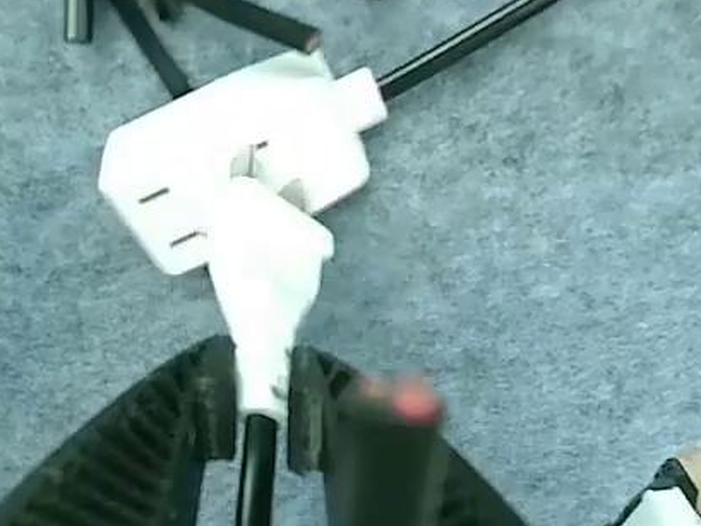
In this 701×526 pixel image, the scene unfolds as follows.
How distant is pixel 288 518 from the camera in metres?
0.219

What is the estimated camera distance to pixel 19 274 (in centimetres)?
17.8

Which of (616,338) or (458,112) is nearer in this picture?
(458,112)

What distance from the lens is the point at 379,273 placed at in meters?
0.184

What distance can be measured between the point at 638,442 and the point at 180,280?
0.422ft

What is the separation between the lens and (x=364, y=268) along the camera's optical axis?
183mm

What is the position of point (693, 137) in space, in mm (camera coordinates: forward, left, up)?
(172, -75, 28)

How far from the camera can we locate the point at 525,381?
20.2cm

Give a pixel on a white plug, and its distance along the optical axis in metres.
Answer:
(271, 264), 0.135 metres

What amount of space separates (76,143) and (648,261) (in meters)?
0.134

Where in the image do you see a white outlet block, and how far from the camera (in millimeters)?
(197, 167), 150 millimeters

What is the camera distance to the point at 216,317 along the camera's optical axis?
187mm

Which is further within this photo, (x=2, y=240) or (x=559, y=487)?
(x=559, y=487)

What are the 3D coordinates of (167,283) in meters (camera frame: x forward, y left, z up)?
(0.182, 0.043, -0.005)

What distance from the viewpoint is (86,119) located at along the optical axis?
0.529 feet

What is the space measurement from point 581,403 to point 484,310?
40 mm

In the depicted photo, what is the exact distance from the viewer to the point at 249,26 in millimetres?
137

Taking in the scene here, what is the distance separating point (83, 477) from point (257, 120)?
0.253ft

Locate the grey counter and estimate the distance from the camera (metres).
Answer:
[640,245], 0.185 metres
